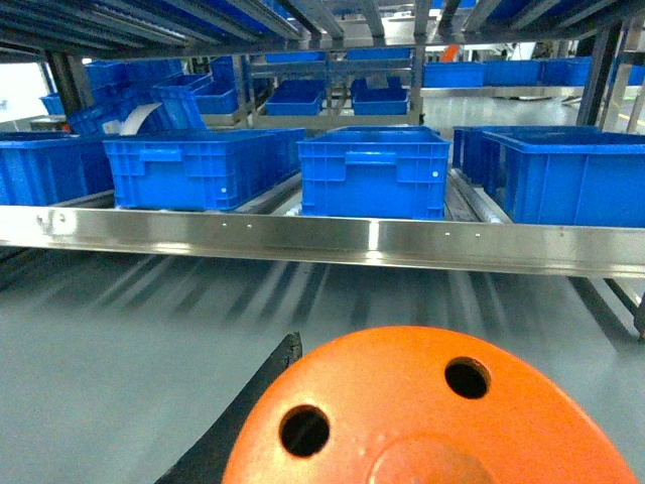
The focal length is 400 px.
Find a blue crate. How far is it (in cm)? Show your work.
Location: (370, 171)
Opposite edges: (302, 169), (445, 174)
Size in pixels = √((445 - 302)² + (174 - 169)²) = 143 px
True size ≈ 29.1 cm
Depth = focal length · true size / size in pixels = 400 · 29.1 / 143 = 81.4 cm
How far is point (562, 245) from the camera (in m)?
0.749
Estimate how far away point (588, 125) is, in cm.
135.4
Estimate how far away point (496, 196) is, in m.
1.048
